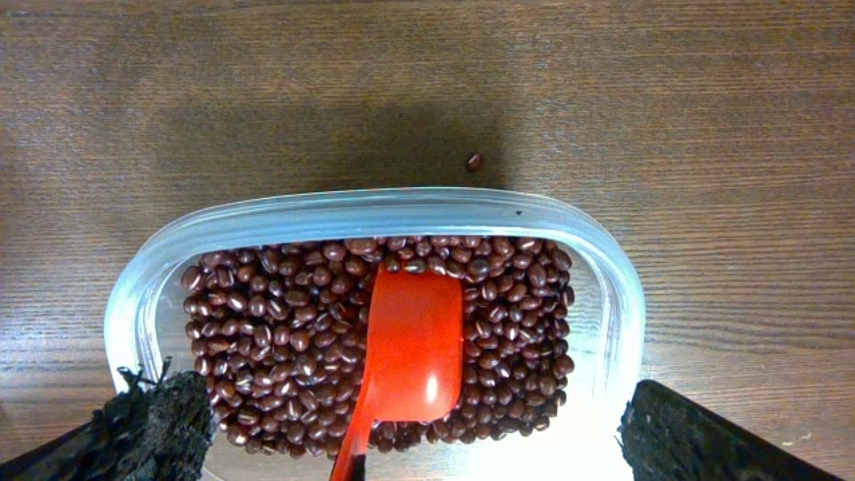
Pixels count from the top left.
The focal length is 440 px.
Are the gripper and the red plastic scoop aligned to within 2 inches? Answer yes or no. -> Yes.
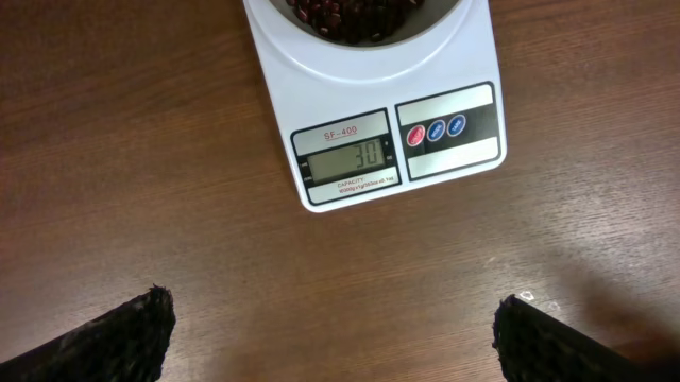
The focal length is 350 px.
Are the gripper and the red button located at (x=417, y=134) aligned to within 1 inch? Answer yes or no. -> No.
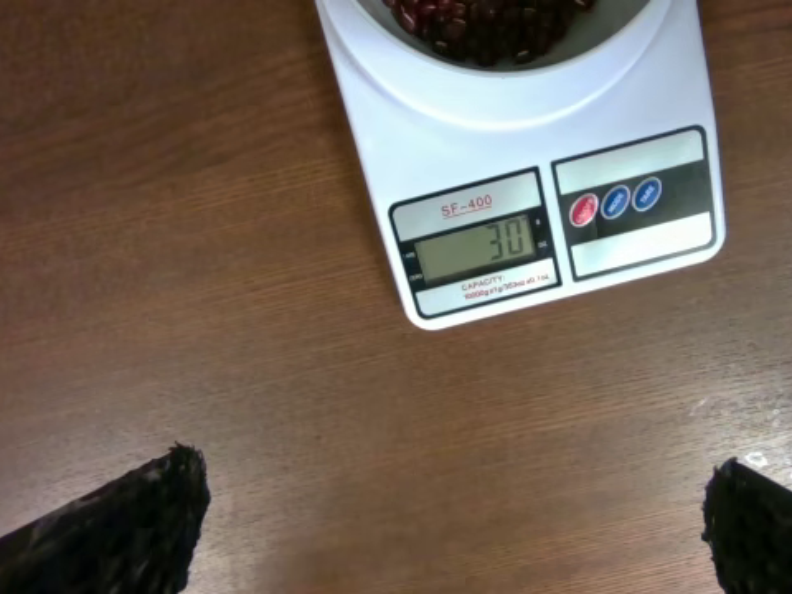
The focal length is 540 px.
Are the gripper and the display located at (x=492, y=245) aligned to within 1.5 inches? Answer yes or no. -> Yes.
